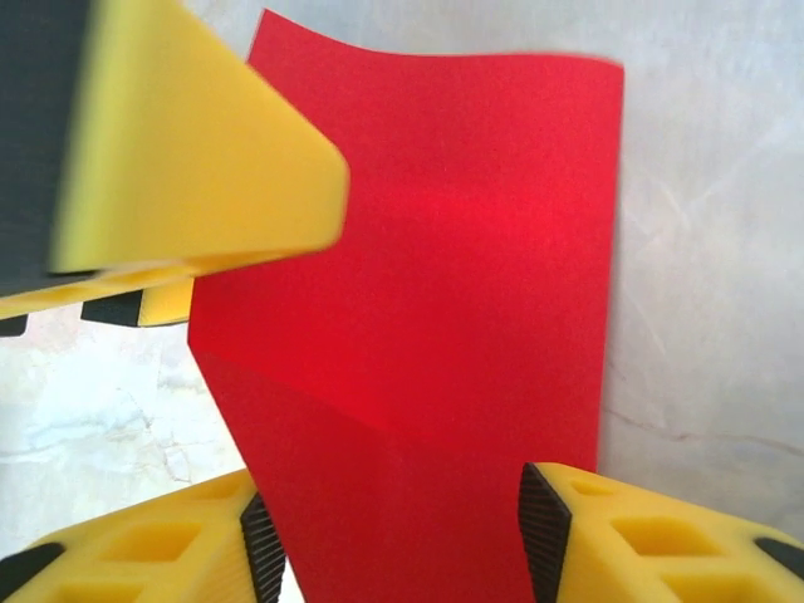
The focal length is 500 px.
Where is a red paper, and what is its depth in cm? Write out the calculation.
Location: (390, 371)
Edges: (194, 300), (605, 332)
Size in pixels = √((605 − 194)² + (332 − 300)²) = 412 px
Physical size ≈ 10.8 cm
Distance = focal length × physical size / size in pixels = 500 × 10.8 / 412 = 13.1 cm
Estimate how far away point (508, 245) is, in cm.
12.8
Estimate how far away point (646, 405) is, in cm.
10.4
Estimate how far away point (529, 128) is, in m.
0.133
